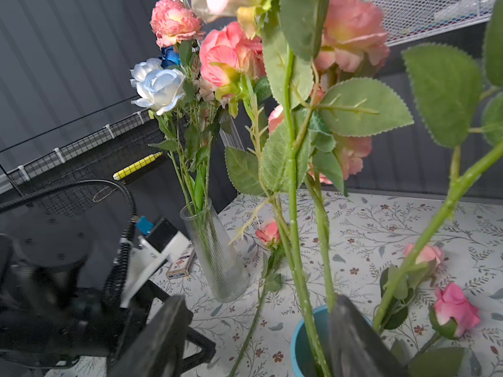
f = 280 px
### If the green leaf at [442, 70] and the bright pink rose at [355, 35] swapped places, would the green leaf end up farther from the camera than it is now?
yes

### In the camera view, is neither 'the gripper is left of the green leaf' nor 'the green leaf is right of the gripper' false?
yes

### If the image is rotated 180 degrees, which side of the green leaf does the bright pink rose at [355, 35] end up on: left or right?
right

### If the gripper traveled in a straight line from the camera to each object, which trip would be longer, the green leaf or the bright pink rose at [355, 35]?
the bright pink rose

